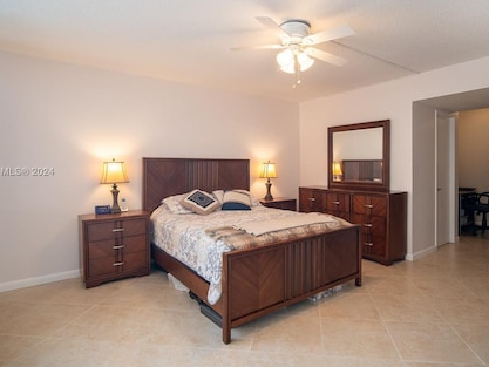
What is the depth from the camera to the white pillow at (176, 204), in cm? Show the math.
Opposite edges: (161, 200), (191, 212)
True span across the view: about 43.6 cm
Span in the image = sqrt((191 - 161)^2 + (212 - 200)^2) = 32 px
Focal length: about 310 px
Depth = focal length * true span / span in the image = 310 * 43.6 / 32 = 422.4 cm
